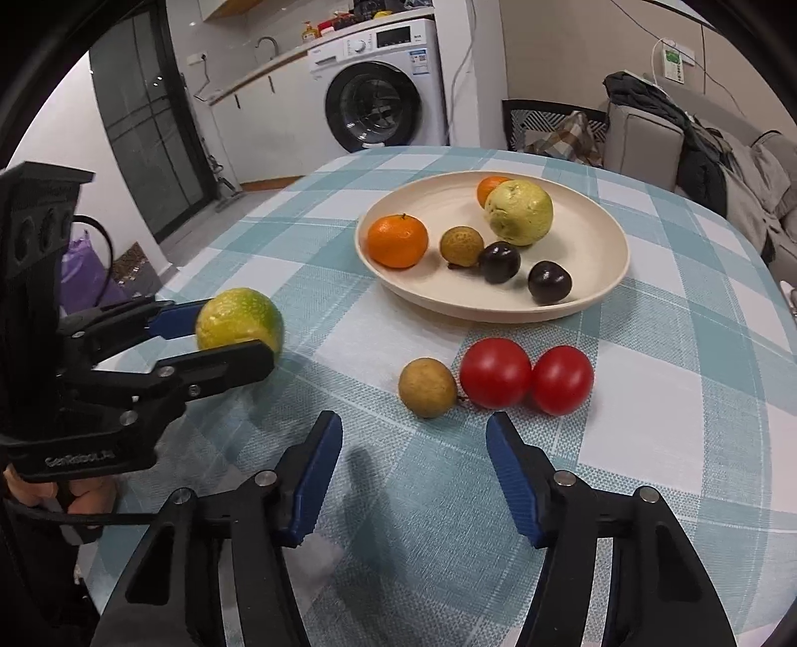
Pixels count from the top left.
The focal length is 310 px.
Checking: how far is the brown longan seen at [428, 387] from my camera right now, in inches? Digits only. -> 5
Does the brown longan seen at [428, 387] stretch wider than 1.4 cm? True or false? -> True
